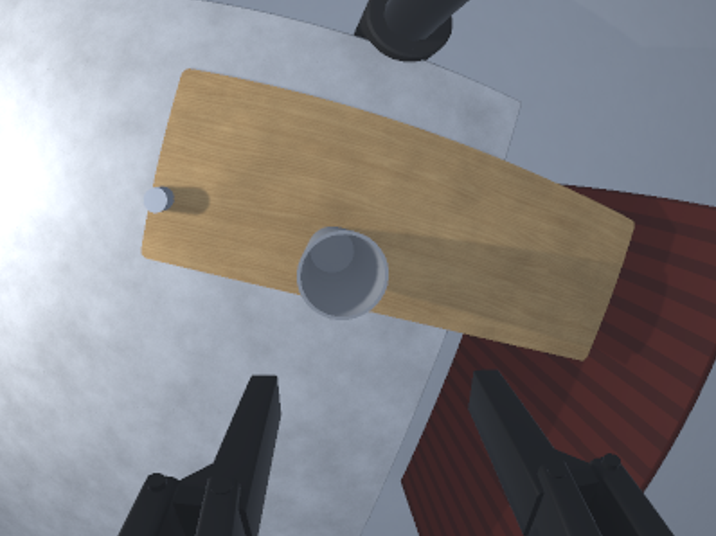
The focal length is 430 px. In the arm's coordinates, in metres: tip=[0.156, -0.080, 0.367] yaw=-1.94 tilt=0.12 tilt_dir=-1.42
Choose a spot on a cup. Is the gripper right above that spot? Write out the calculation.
Cup: at (342, 274)
Where the gripper would land: (321, 238)
Offset right in the picture ≈ 0.020 m
Offset up in the picture ≈ -0.035 m
Picture right, in the arm's axes = (cos(yaw), sin(yaw)) = (cos(-1.94), sin(-1.94)) = (-0.361, -0.933)
Picture up, in the arm's axes = (-sin(yaw), cos(yaw)) = (0.933, -0.361)
Move = offset right × picture right + offset up × picture up = 0.020 × (-0.361, -0.933) + (-0.035) × (0.933, -0.361) = (-0.040, -0.006) m
Target = tip + move = (0.156, -0.080) + (-0.040, -0.006) = (0.116, -0.086) m
Length of the move = √((-0.040)² + (-0.006)²) = 0.040 m
Lined up (within 0.02 m)? 0.040 ≥ 0.02, so no
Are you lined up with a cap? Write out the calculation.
Cap: at (159, 198)
Where the gripper would land: (321, 238)
Offset right in the picture ≈ -0.159 m
Offset up in the picture ≈ 0.050 m
Picture right, in the arm's axes = (cos(yaw), sin(yaw)) = (cos(-1.94), sin(-1.94)) = (-0.361, -0.933)
Picture up, in the arm's axes = (-sin(yaw), cos(yaw)) = (0.933, -0.361)
Move = offset right × picture right + offset up × picture up = -0.159 × (-0.361, -0.933) + 0.050 × (0.933, -0.361) = (0.104, 0.130) m
Target = tip + move = (0.156, -0.080) + (0.104, 0.130) = (0.260, 0.050) m
Length of the move = √(0.104² + 0.130²) = 0.166 m
Lined up (within 0.02 m)? 0.166 ≥ 0.02, so no
